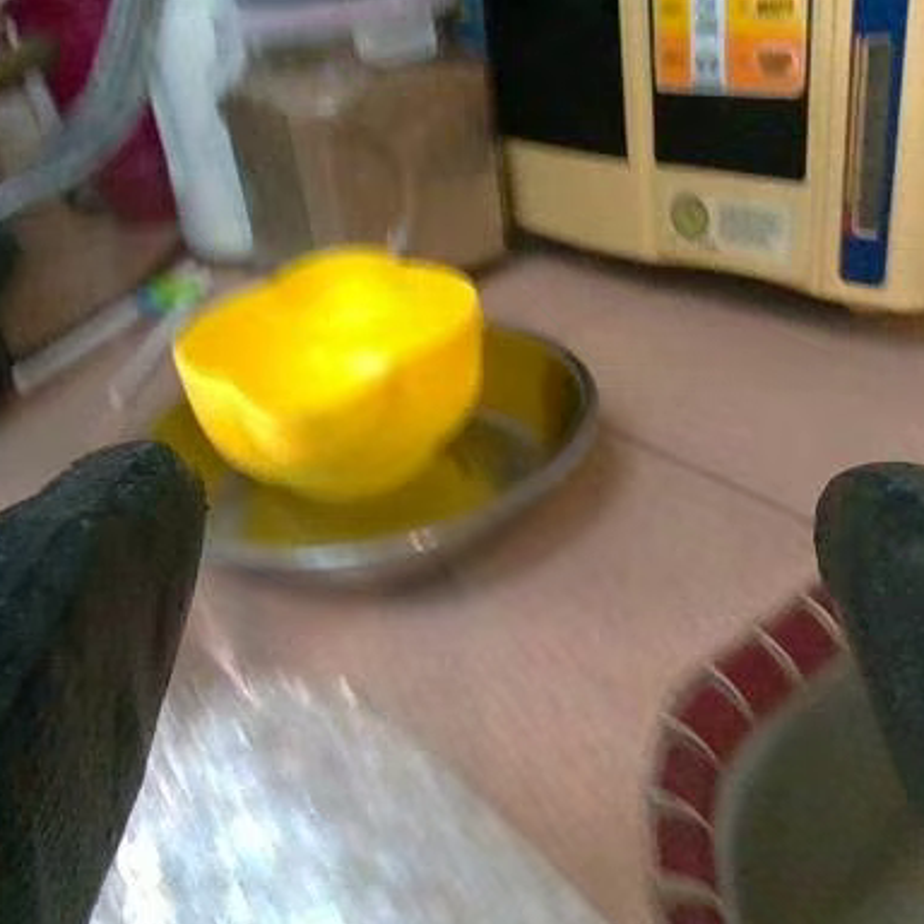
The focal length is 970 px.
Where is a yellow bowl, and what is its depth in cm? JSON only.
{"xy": [357, 419], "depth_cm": 28.5}
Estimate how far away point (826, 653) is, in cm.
25.5
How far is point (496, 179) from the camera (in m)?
0.47
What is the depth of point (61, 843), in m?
0.07
